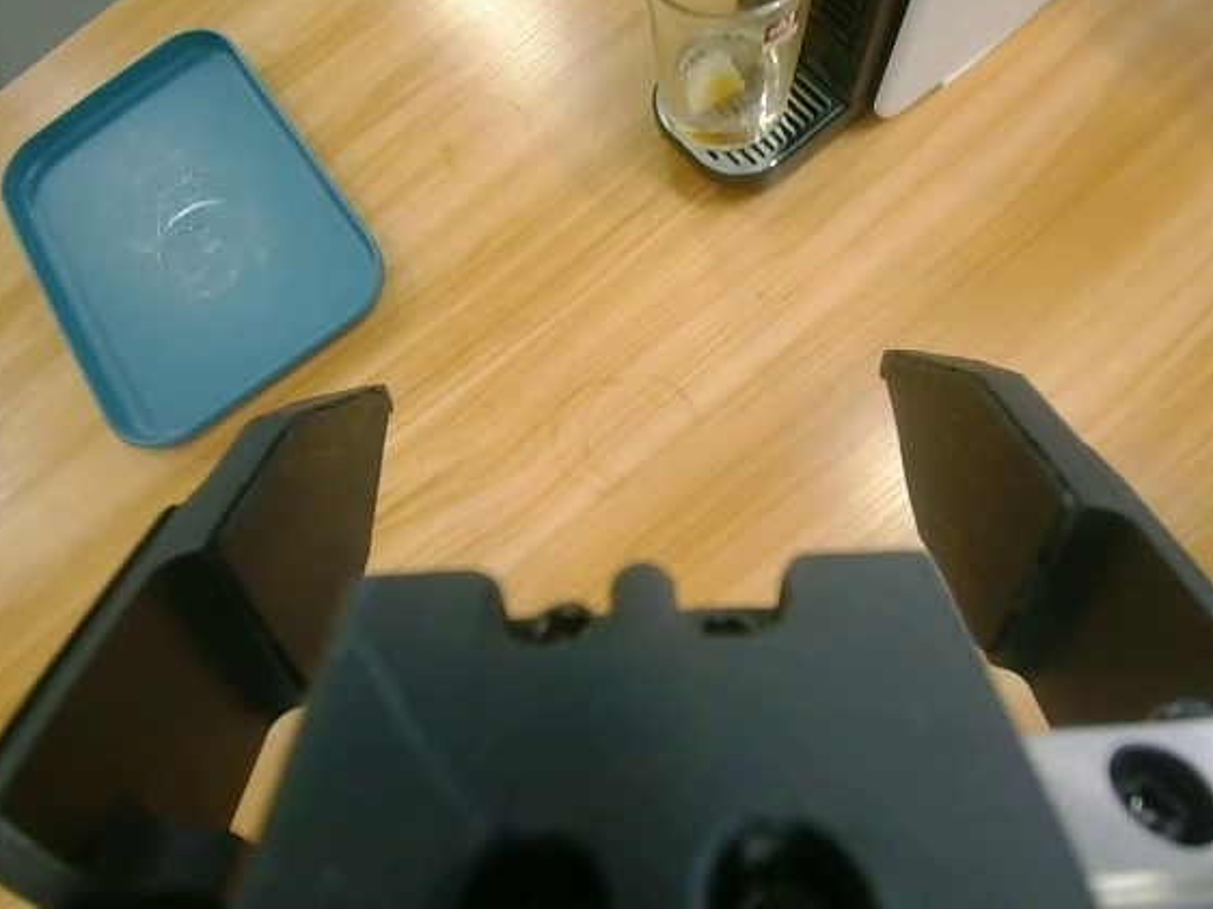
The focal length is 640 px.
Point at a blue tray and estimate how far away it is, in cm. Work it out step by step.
Position in the image: (199, 255)
Edge pixels: (58, 323), (306, 150)
Apparent size = √((306 − 58)² + (323 − 150)²) = 302 px
True size ≈ 17.2 cm
Depth = focal length × true size ÷ apparent size = 640 × 17.2 ÷ 302 = 36.5 cm
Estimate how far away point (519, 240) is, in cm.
35.7
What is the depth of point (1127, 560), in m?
0.070
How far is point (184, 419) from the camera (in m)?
0.350
